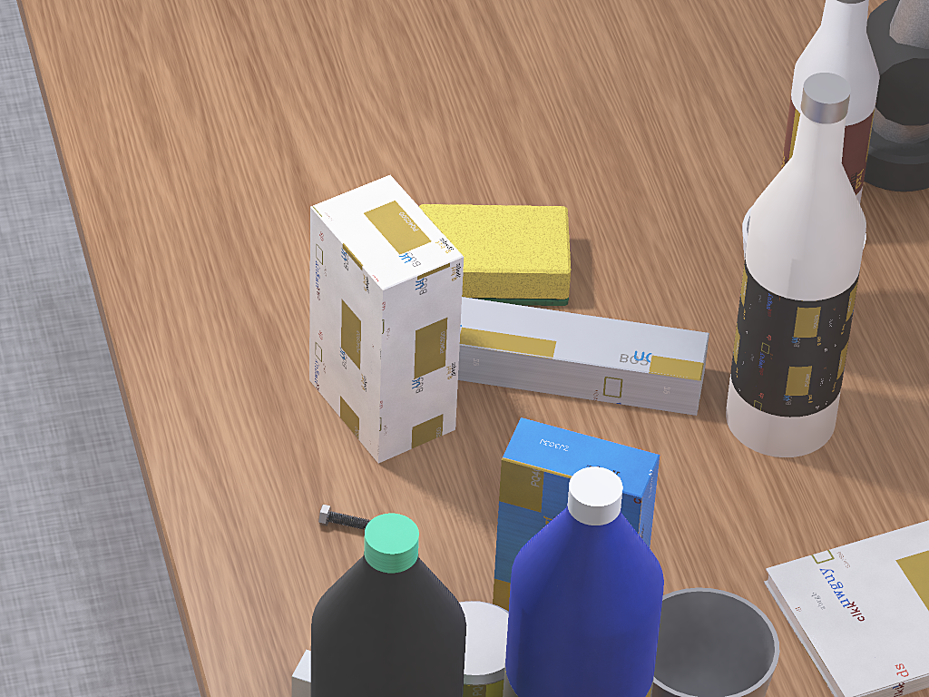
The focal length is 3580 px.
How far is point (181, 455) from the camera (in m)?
2.429
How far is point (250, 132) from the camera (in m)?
2.661
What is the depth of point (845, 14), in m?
2.463
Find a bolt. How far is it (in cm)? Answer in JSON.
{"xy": [340, 518], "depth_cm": 238.2}
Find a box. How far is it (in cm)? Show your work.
Position in the image: (581, 356)
Endpoints: (460, 338), (703, 374)
Apparent size = √((703 − 460)² + (374 − 338)²) = 246 px
Physical size ≈ 16.9 cm
Distance from the camera = focal length × physical size / apparent size = 3580 × 16.9 / 246 = 245.9 cm
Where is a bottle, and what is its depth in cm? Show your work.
Position in the image: (798, 288)
Endpoints: (745, 257), (859, 272)
Apparent size = √((859 − 745)² + (272 − 257)²) = 115 px
Physical size ≈ 7.5 cm
Distance from the camera = focal length × physical size / apparent size = 3580 × 7.5 / 115 = 233.5 cm
